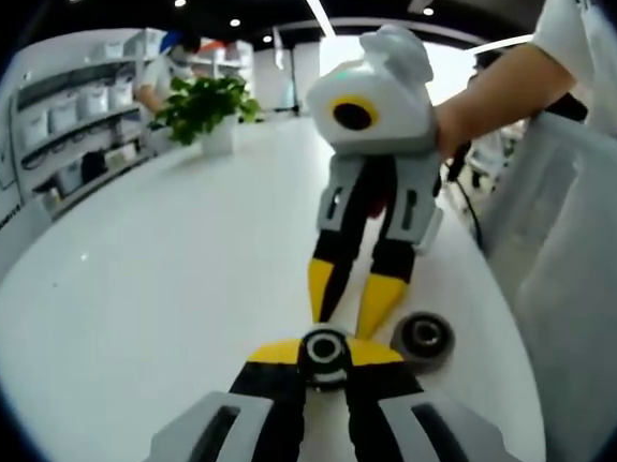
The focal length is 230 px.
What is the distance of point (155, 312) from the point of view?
166 mm

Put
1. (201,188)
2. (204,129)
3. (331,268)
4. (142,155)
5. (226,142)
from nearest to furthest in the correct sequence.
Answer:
(331,268), (201,188), (204,129), (226,142), (142,155)

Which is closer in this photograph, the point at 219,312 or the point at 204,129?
the point at 219,312

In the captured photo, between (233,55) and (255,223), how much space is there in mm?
4196

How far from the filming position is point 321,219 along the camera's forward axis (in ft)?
0.56

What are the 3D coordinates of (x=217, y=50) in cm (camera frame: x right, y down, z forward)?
(-136.1, -260.7, 235.1)

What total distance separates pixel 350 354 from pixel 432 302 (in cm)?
10.1

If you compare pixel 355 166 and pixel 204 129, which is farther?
pixel 204 129

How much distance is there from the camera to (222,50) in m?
2.49

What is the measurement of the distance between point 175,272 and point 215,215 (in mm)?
123

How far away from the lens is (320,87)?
112 mm

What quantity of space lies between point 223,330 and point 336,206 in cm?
12.7

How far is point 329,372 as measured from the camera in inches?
4.28

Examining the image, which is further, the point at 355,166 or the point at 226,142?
the point at 226,142

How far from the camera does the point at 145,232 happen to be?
297 mm

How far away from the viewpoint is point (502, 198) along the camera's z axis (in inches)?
7.76

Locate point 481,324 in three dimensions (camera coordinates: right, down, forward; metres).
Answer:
(0.134, 0.073, 0.130)

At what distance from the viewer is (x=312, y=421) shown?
0.312 feet

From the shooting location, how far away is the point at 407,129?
115 millimetres

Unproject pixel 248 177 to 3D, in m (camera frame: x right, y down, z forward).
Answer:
(-0.124, -0.110, 0.452)

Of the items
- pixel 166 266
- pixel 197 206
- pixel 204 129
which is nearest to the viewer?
pixel 166 266

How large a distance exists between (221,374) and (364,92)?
191 millimetres

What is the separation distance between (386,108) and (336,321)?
0.472 ft
